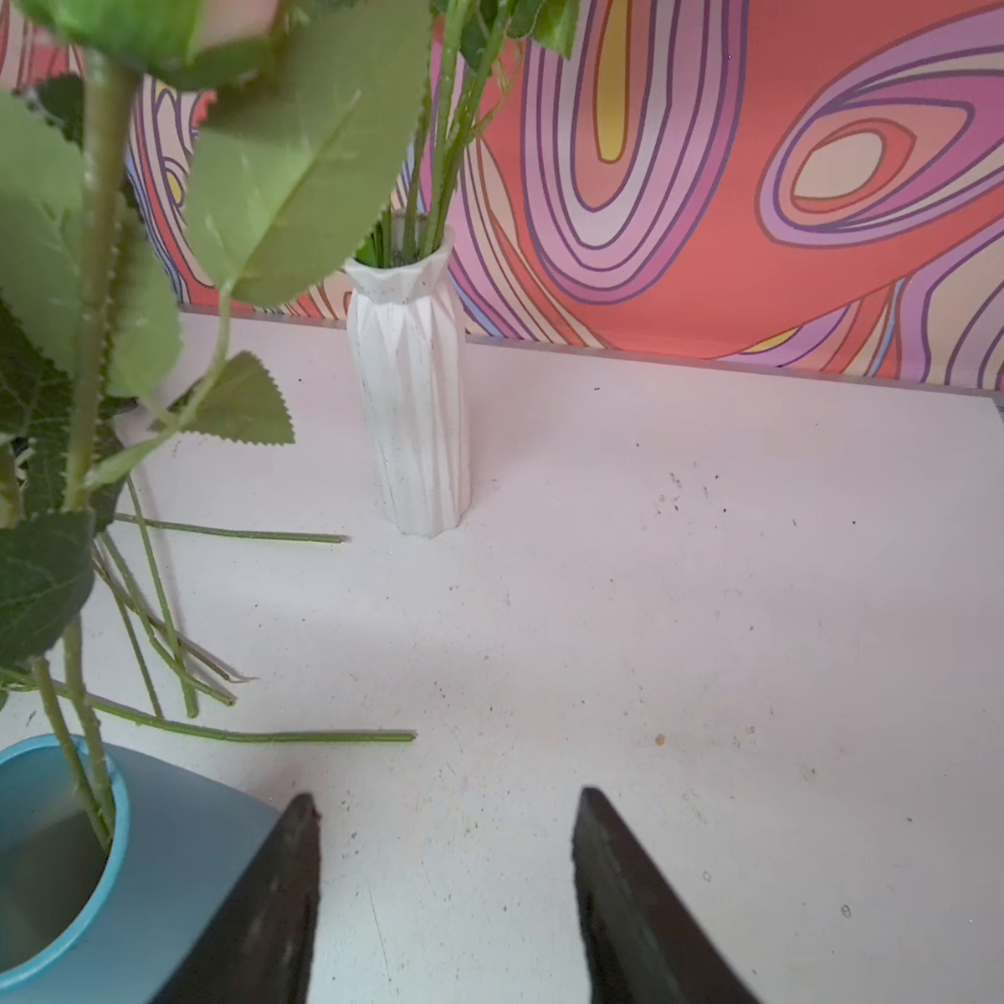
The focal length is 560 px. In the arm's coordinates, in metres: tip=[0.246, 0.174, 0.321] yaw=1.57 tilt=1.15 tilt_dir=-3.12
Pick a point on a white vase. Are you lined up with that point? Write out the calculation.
White vase: pixel (415, 410)
Where the gripper would land if lowered straight down: (470, 947)
Error right in the image ~ -0.030 m
Error up in the image ~ 0.280 m
Image right, in the arm's axes = (cos(yaw), sin(yaw)) = (cos(1.57), sin(1.57)) = (0.001, 1.000)
Image up, in the arm's axes = (-sin(yaw), cos(yaw)) = (-1.000, 0.001)
Move = error right * image right + error up * image up = -0.030 * (0.001, 1.000) + 0.280 * (-1.000, 0.001) = (-0.280, -0.030) m
New position = tip + move = (0.246, 0.174) + (-0.280, -0.030) = (-0.034, 0.144) m
Length of the move = sqrt((-0.280)**2 + (-0.030)**2) = 0.282 m
Lined up (within 0.02 m)? 0.282 >= 0.02, so no
